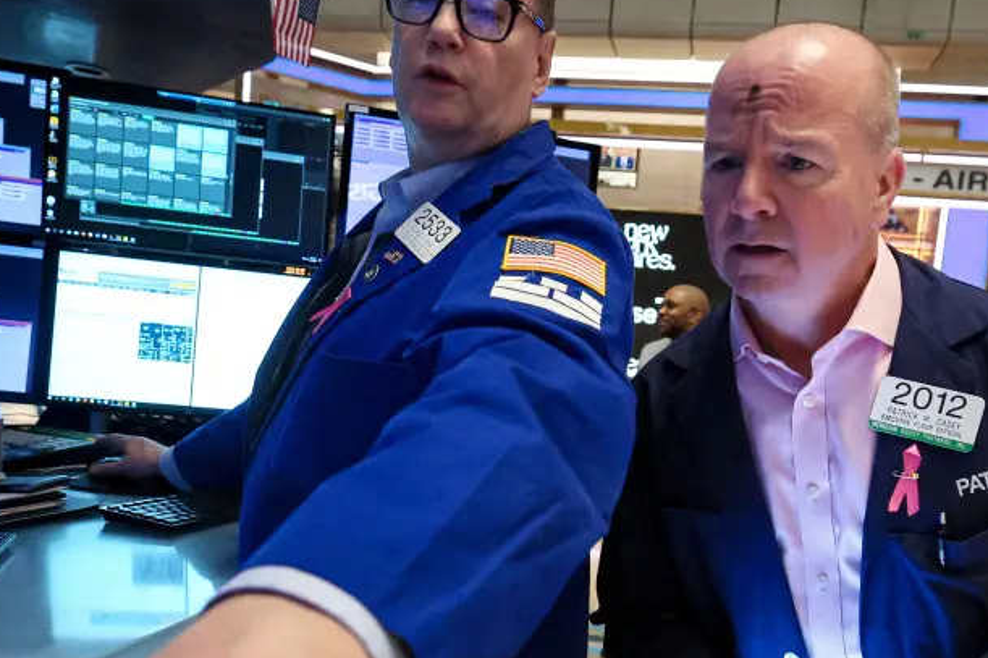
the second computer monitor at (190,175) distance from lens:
1.674 metres
